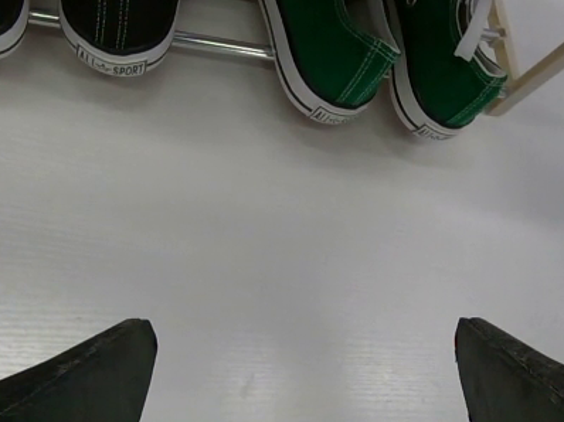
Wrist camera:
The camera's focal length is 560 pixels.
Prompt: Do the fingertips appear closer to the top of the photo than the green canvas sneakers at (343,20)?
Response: No.

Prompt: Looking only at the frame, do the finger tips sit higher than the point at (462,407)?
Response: Yes.

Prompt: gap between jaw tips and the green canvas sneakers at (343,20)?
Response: That's about 26.4 cm.

